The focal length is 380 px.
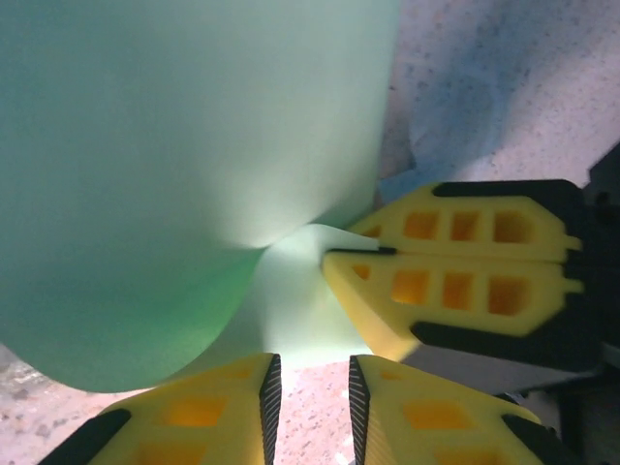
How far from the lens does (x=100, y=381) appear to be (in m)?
0.088

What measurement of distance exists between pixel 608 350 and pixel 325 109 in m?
0.082

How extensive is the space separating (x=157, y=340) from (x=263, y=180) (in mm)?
48

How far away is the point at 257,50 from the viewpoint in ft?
0.239

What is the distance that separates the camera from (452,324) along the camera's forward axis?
0.299 feet

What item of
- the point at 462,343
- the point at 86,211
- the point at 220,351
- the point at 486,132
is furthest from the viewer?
the point at 486,132

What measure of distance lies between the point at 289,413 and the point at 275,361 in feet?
0.337

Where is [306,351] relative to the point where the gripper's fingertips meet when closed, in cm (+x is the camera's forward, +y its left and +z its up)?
(4.4, 0.2, -0.9)

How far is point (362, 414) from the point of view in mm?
74

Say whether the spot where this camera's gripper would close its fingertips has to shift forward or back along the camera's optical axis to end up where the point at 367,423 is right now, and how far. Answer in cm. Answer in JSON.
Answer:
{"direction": "back", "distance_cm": 2.4}

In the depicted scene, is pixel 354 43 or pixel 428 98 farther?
pixel 428 98

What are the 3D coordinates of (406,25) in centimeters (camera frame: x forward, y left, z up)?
(9.5, -2.4, 5.2)

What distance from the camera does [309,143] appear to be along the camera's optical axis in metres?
0.094

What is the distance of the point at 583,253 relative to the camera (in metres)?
0.091

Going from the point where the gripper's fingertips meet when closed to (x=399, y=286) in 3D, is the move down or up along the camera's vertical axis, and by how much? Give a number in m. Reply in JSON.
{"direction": "up", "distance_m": 0.019}

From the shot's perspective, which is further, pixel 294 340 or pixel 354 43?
pixel 294 340

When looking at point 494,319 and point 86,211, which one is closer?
point 86,211

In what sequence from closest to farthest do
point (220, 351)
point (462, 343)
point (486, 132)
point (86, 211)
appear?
point (86, 211) < point (462, 343) < point (220, 351) < point (486, 132)

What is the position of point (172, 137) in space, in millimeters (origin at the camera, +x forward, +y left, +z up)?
(71, 26, 18)

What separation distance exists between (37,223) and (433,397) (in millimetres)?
76

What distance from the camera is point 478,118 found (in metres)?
0.145

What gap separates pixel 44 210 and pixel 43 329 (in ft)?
0.086

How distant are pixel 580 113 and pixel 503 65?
0.419 ft

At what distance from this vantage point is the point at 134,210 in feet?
0.240

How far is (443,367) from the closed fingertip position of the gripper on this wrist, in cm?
3.3

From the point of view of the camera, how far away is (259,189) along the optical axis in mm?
91

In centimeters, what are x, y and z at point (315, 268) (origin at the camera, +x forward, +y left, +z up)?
(11.9, -0.2, -1.2)
